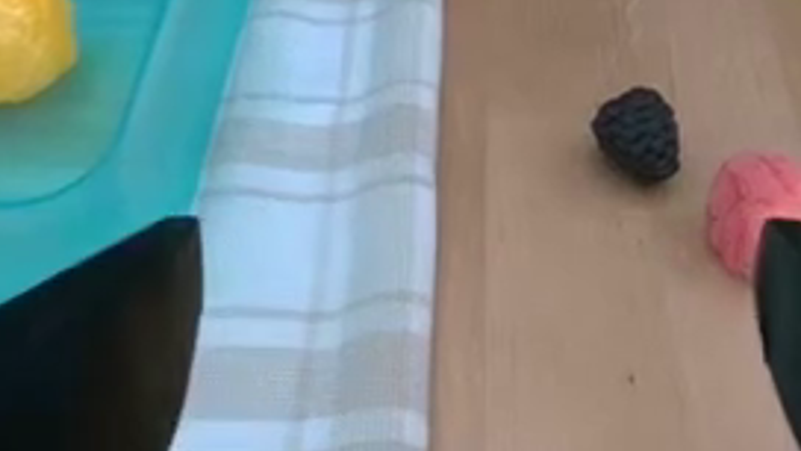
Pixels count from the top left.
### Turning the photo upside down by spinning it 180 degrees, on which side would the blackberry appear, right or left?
Left.

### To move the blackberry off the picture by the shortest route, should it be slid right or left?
Right.

